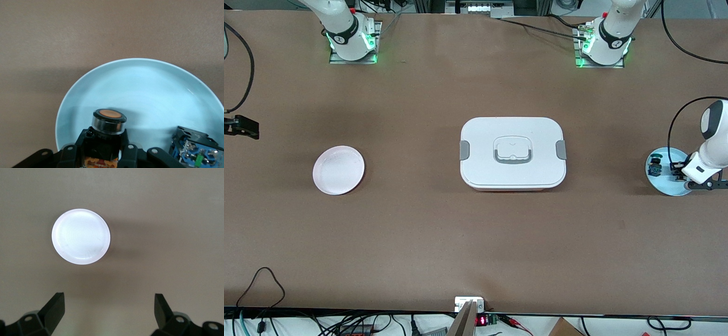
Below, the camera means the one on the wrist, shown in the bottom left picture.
How far forward is the pink plate near x=81, y=236, measured from the fingertips along where the gripper points (inches)? Reply in plain English. -> Depth-wise, along the approach, the pink plate near x=81, y=236 lies in front of the fingers by 14.0 inches.
In the left-right direction, how far is the pink plate near x=81, y=236 from the fingers (inches)? Reply in plain English. -> The arm's lateral step to align the jaws with the pink plate near x=81, y=236 is 4.6 inches to the left.
To line the tool tip up with the pink plate near x=81, y=236, do you move up or down in the image? Reply in plain English. -> Pointing the TCP at the pink plate near x=81, y=236 means moving it in the image up.
